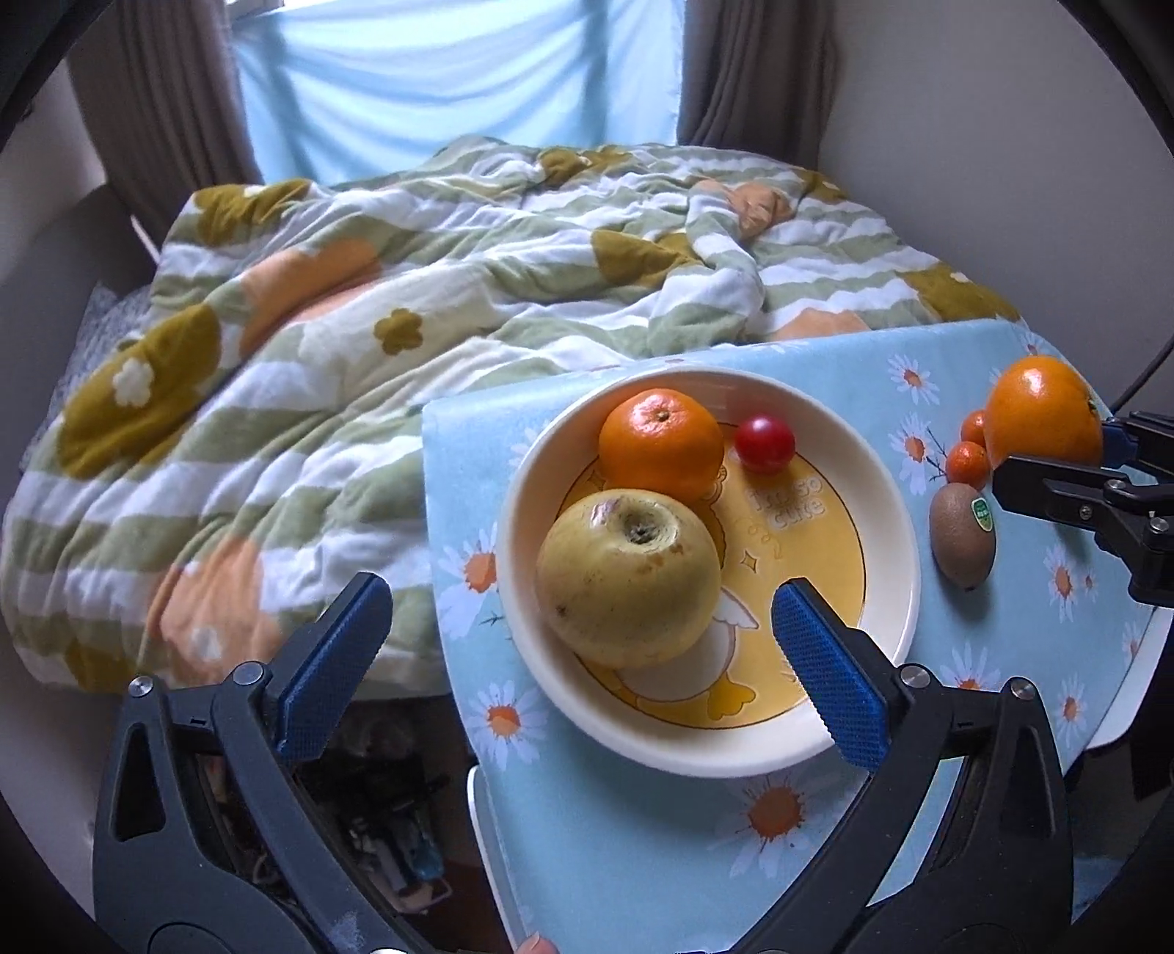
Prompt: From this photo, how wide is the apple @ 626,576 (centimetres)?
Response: Approx. 6.8 centimetres

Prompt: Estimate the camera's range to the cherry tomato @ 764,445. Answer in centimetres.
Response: Approx. 21.9 centimetres

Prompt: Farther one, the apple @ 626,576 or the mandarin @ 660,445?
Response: The mandarin

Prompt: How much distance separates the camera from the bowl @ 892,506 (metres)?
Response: Approx. 0.191 metres

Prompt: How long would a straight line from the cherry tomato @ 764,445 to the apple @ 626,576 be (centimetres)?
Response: Approx. 11.8 centimetres

